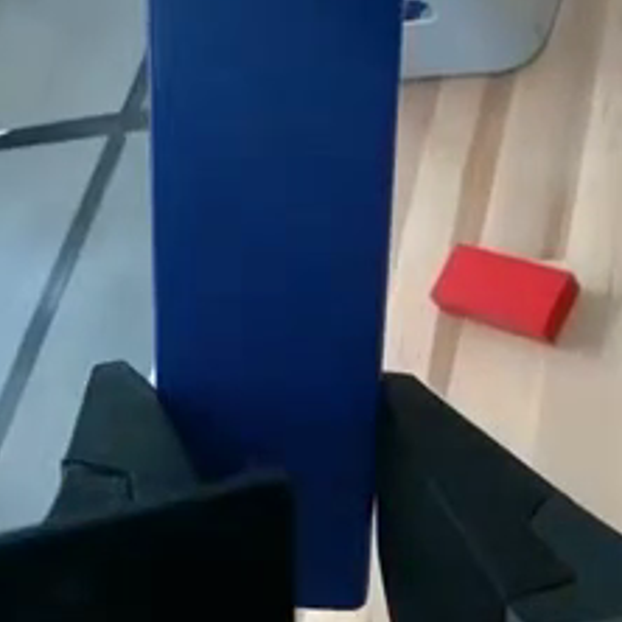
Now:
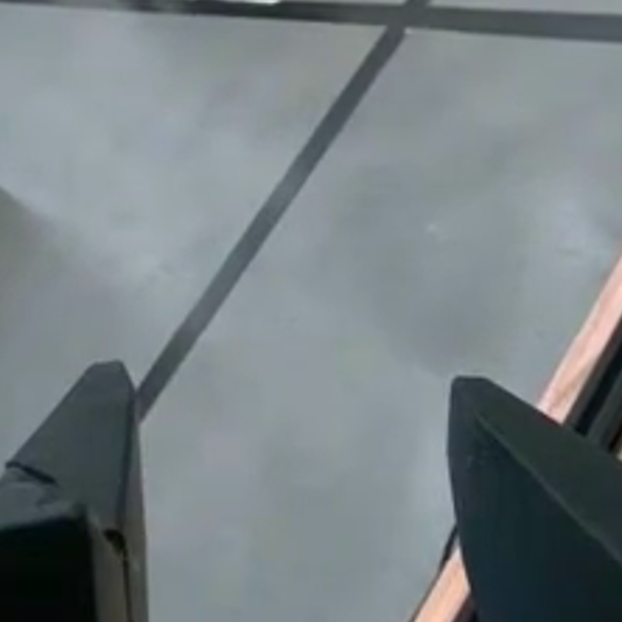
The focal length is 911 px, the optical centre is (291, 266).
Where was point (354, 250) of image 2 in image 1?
[119, 353]
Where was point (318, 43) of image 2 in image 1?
[50, 163]
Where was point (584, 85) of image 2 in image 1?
hidden
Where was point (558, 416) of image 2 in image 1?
hidden
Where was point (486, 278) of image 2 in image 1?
hidden
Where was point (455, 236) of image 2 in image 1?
hidden
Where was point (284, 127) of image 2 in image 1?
[34, 250]
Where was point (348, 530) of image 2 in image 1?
out of view
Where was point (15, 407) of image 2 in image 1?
out of view
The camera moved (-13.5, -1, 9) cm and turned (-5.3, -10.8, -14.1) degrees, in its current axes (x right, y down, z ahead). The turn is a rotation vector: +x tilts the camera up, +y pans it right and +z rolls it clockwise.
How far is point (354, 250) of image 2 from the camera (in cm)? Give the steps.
Same point in image 1: (119, 353)
Lens distortion: small
Without the rotation = (119, 353) rotated by (5.3, 10.8, 14.1) degrees = (286, 246)
Disparity in x = 286 - 354 = -68 px
Pixels from centre = 286 - 291 = -5 px
Depth = (focal length * move right - pixels from centre * move ahead) / disparity = (911 * (-13.5) - (-5) * 9) / (-68) = (-12298.5 - (-45)) / (-68) = -12253.5 / (-68) = 180.2 cm
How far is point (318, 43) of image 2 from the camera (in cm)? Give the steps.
Same point in image 1: (50, 163)
Lens distortion: small
Without the rotation = (50, 163) rotated by (5.3, 10.8, 14.1) degrees = (265, 47)
Disparity in x = 265 - 318 = -53 px
Pixels from centre = 265 - 291 = -26 px
Depth = (focal length * move right - pixels from centre * move ahead) / disparity = (911 * (-13.5) - (-26) * 9) / (-53) = (-12298.5 - (-234)) / (-53) = -12064.5 / (-53) = 227.6 cm
